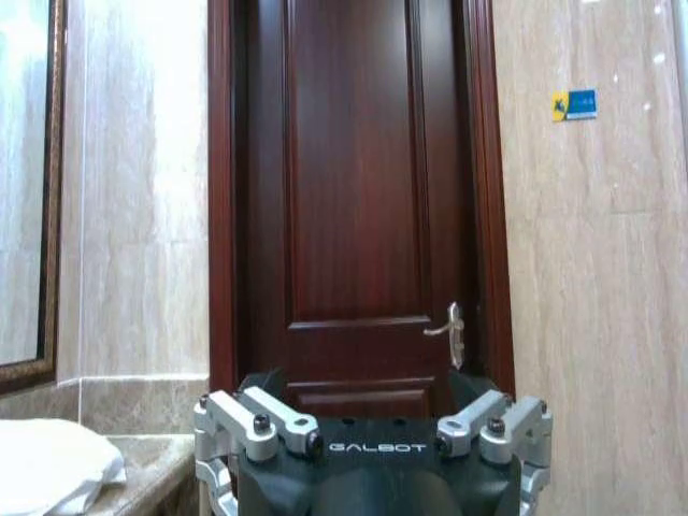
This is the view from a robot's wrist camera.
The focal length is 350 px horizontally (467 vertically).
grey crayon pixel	grey crayon not found
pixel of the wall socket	not in this picture
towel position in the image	(54,464)
